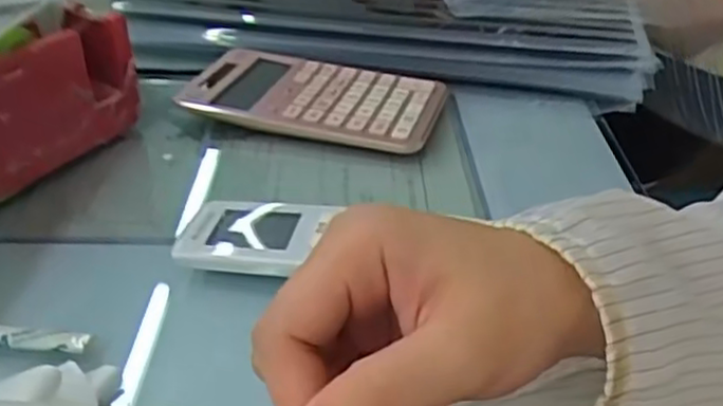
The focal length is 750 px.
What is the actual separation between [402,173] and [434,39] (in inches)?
6.99

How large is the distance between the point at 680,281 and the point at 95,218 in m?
0.32

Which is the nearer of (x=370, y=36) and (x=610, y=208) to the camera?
(x=610, y=208)

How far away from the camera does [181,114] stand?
0.54 meters

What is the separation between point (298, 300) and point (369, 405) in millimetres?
36

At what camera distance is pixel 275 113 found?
51.7cm

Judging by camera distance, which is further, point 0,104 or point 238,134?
point 238,134

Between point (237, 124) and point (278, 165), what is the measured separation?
0.05 metres

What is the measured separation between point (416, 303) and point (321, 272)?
0.095 ft

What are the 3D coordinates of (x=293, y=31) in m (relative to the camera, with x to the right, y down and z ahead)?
(-0.058, -0.147, 0.642)

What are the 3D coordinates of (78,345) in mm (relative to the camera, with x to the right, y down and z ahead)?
(-126, 63, 333)

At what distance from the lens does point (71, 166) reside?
484 mm

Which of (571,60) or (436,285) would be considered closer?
(436,285)

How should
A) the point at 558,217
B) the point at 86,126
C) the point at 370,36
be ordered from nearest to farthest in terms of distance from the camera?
1. the point at 558,217
2. the point at 86,126
3. the point at 370,36

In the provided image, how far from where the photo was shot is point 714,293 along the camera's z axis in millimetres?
265

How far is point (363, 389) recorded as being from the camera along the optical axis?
0.639 feet

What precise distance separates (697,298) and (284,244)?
7.49 inches

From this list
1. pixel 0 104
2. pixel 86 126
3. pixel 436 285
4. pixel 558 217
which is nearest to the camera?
pixel 436 285

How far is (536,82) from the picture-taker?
57.3 centimetres

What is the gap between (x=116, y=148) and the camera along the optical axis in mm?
506

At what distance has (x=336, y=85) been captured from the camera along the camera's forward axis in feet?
1.81

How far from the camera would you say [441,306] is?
208mm

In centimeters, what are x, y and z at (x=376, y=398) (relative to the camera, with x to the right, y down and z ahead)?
(0.4, 5.1, 19.4)
